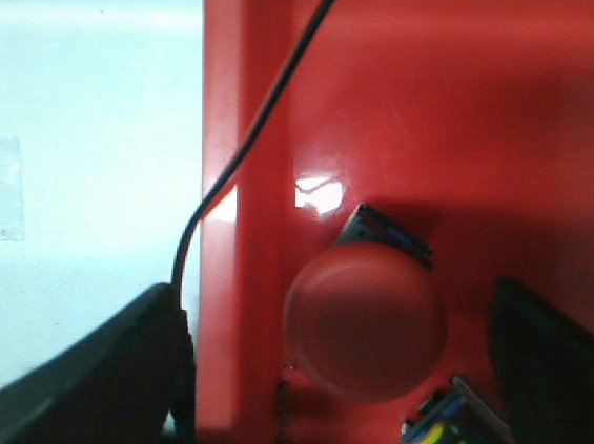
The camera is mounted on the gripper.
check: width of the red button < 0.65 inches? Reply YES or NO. NO.
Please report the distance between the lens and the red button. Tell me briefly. About 4.6 inches from the camera.
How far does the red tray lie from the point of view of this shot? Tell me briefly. 7.4 inches.
